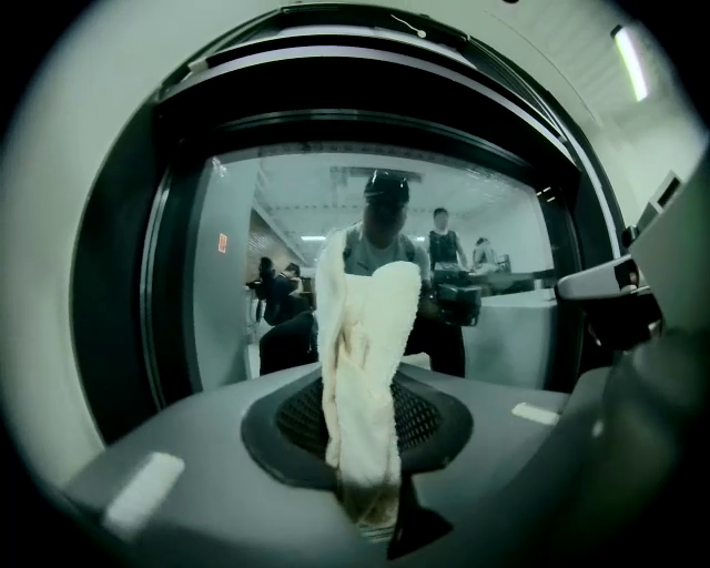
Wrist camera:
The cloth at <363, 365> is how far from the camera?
Maybe 8.6 centimetres.

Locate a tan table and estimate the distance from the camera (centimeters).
I don't see any tan table in this image.

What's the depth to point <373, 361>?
Roughly 8.5 centimetres.

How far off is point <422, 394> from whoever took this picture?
Depth: 6.6 centimetres.

